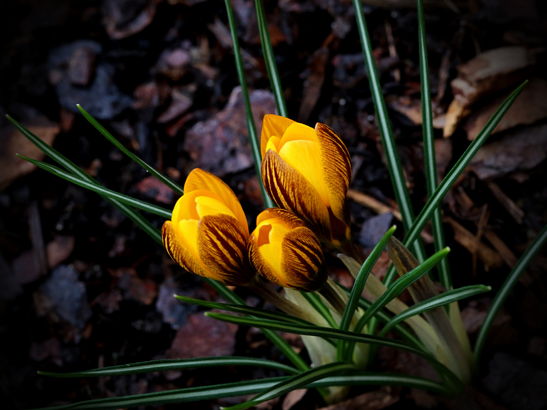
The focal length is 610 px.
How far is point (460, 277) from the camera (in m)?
0.211
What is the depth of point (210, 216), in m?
0.123
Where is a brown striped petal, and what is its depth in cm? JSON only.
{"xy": [335, 171], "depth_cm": 13.0}
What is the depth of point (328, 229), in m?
0.137
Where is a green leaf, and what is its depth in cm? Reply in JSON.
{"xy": [177, 365], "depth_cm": 14.6}
